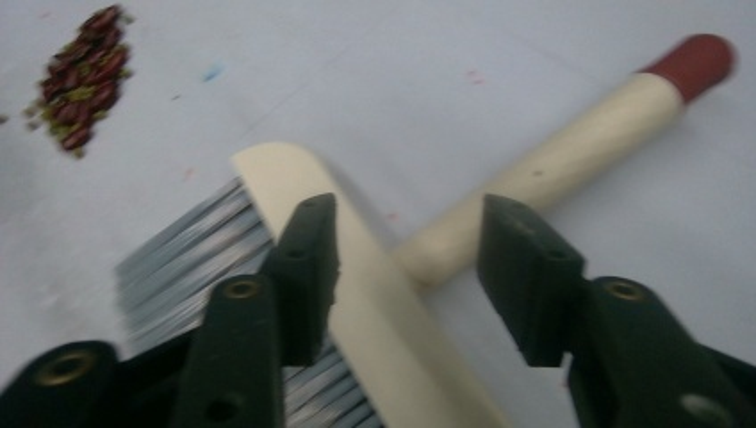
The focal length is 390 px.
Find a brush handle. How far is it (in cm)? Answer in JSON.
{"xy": [644, 106], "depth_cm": 14.9}
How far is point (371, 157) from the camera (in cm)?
17.7
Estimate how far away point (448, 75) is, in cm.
19.0
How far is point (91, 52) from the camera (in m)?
0.222
